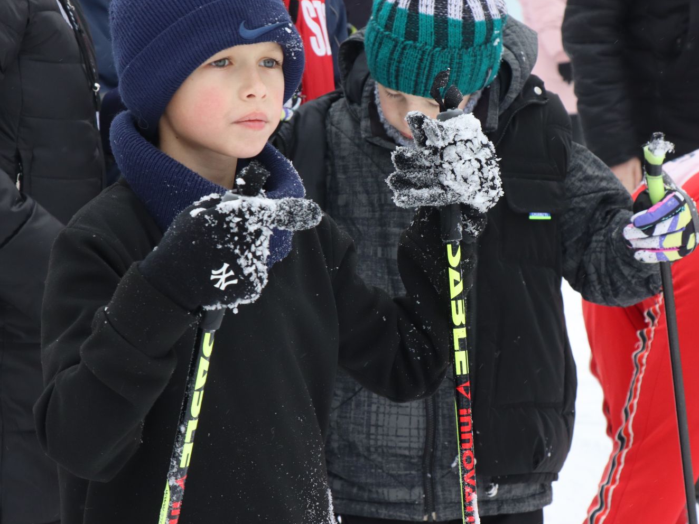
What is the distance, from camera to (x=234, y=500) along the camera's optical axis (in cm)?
347

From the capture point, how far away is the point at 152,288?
3038 mm

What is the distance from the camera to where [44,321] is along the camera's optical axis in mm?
3388

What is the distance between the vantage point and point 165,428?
3426 millimetres

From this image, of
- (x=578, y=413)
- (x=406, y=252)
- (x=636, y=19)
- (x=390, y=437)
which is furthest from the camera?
(x=578, y=413)

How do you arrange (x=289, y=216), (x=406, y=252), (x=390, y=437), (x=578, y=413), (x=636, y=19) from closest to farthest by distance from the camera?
(x=289, y=216) < (x=406, y=252) < (x=390, y=437) < (x=636, y=19) < (x=578, y=413)

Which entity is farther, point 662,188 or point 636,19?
point 636,19

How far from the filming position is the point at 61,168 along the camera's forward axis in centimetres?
486

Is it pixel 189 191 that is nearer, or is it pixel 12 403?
pixel 189 191

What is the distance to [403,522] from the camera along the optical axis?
494 cm

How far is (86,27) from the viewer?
5.16m

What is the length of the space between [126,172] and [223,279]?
1.80ft

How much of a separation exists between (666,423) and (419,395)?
1346 mm

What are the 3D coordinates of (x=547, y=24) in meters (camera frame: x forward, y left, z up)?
(15.21, -1.38, 1.65)

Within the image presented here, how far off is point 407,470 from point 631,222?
750mm

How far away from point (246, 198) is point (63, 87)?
180cm

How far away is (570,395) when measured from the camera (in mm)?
5137

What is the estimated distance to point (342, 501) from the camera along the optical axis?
496 cm

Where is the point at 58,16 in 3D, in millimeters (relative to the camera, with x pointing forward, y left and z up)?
(4879, 648, 548)

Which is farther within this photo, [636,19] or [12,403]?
[636,19]

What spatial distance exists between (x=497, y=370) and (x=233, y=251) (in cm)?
191

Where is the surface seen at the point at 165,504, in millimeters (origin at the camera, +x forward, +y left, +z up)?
(3249, 273, -359)

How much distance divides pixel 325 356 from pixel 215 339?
13.0 inches
